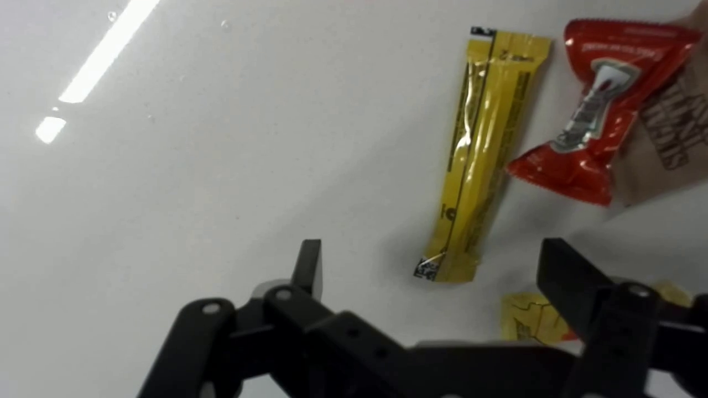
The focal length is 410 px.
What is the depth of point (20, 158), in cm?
22.0
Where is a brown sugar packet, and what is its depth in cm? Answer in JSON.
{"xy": [660, 163], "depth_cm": 15.3}
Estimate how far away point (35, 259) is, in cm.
24.7
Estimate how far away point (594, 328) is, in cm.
9.3
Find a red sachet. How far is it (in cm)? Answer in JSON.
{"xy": [625, 54], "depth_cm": 13.4}
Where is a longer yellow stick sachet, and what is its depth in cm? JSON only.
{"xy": [507, 54], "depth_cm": 15.1}
